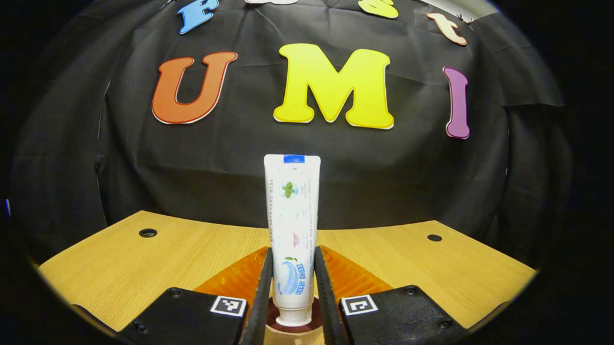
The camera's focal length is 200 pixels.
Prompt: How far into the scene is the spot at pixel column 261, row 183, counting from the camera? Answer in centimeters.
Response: The spot at pixel column 261, row 183 sits about 51.5 centimeters away.

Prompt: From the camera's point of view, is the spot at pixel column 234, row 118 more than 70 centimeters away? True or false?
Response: false

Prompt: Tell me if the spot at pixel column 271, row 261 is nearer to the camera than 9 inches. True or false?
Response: true

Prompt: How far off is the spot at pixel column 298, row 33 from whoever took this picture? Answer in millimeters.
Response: Roughly 478 millimeters from the viewpoint.

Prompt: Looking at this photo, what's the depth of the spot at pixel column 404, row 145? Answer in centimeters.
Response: The camera is 52.9 centimeters from the spot at pixel column 404, row 145.

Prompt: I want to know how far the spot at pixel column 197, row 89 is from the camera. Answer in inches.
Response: Around 18.5 inches.

